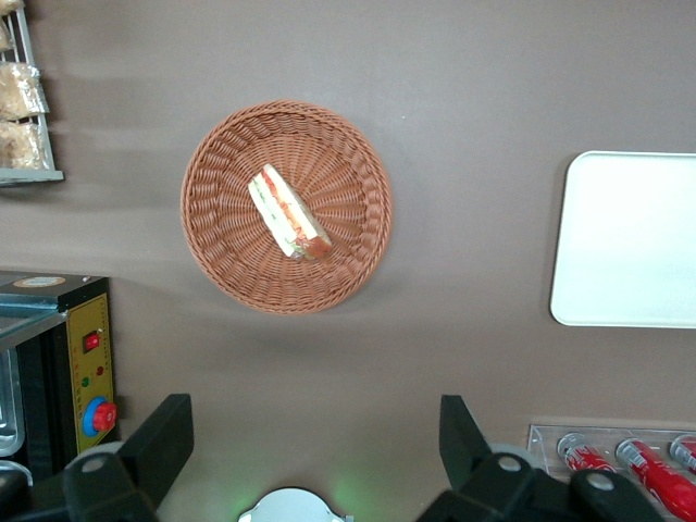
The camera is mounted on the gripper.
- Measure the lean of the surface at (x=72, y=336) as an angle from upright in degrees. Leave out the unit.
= 2
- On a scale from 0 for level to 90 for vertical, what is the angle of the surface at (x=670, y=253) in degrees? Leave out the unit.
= 0
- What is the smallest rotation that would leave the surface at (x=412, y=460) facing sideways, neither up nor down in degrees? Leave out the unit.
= 90
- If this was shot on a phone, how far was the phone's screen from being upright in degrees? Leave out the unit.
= 79
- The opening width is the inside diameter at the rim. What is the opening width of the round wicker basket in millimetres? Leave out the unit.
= 274
